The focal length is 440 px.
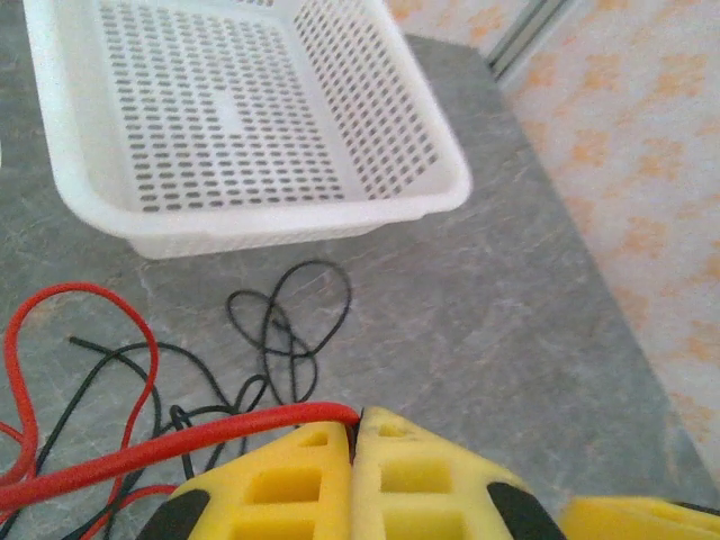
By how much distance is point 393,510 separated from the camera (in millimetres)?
58

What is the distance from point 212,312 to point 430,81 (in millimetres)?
419

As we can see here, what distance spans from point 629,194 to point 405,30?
1.188 feet

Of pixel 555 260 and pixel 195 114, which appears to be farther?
pixel 555 260

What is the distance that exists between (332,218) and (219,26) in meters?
0.31

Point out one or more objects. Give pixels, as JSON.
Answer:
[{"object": "red cable", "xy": [169, 447]}]

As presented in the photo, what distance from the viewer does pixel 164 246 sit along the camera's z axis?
0.27m

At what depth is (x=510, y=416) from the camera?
381mm

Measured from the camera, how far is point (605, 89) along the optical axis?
56.9 centimetres

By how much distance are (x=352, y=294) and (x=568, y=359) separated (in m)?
0.24

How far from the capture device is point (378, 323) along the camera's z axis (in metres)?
0.37

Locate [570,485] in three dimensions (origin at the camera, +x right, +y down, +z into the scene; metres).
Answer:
(0.185, 0.184, 0.376)

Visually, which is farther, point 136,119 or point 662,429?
point 662,429

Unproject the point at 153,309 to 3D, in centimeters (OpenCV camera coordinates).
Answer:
(-13.5, 2.6, 29.6)

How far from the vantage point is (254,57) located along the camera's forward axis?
1.433 feet

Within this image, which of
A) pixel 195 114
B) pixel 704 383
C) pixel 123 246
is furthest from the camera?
pixel 704 383

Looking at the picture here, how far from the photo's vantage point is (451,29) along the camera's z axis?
0.62 meters

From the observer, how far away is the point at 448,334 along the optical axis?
0.39m
